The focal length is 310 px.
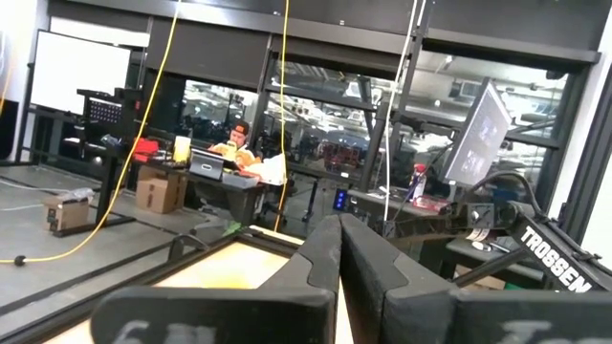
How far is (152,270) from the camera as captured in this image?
52.3cm

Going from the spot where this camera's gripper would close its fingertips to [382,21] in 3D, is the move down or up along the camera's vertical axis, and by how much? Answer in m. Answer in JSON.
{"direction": "up", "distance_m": 1.488}

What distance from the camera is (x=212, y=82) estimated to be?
10.949 feet

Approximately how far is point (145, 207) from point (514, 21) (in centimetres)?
395.3

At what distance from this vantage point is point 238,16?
3.158 m

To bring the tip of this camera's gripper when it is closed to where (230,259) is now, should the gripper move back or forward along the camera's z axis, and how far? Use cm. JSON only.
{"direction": "forward", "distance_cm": 57.2}

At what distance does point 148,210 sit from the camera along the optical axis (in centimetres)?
315.0

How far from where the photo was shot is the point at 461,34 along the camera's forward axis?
2.852 meters

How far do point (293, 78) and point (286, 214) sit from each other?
148.5cm

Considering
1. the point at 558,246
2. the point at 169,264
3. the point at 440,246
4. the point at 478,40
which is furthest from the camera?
the point at 478,40

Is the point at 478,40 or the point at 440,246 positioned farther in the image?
the point at 478,40

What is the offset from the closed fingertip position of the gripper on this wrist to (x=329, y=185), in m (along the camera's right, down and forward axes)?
(0.216, 0.099, 3.313)

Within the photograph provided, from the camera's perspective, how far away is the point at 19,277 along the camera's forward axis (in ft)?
5.559

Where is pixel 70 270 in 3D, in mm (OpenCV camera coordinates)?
(-1448, 582, 1856)

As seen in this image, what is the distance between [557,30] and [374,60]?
5.203ft

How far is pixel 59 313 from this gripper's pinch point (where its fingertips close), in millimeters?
431

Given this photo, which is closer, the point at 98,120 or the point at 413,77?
the point at 98,120

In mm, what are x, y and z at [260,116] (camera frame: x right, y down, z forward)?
(-513, -628, 3292)

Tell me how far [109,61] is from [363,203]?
10.842 feet

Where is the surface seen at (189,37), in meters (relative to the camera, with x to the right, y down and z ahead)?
(-1.268, -1.465, 3.274)

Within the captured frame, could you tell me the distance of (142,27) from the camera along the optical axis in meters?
3.292

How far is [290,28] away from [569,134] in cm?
281.0

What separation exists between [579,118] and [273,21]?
298.2cm

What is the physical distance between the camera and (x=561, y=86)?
113.16 inches

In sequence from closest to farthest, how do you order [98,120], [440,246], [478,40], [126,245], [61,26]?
[440,246] < [98,120] < [126,245] < [478,40] < [61,26]

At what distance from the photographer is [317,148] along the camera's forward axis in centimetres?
340.9

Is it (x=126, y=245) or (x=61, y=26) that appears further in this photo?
(x=61, y=26)
